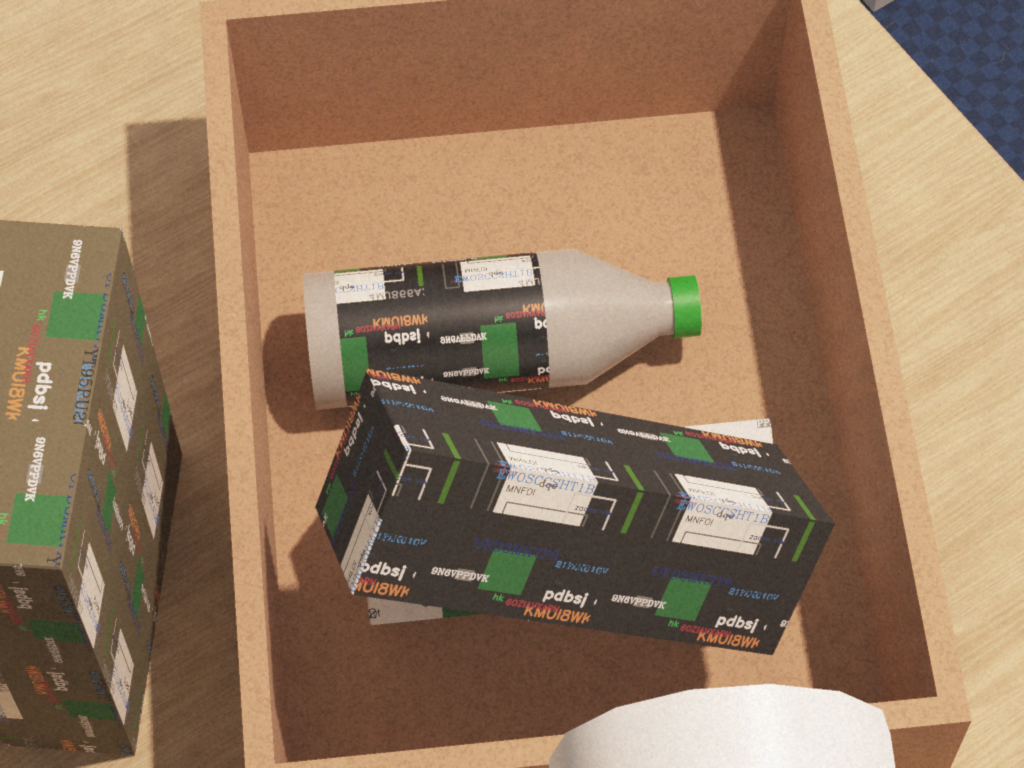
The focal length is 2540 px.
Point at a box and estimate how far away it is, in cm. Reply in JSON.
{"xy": [568, 516], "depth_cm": 101.5}
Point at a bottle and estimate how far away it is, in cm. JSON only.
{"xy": [487, 321], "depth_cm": 120.0}
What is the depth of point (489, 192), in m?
1.308
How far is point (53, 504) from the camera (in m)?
0.993
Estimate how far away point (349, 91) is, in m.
1.280
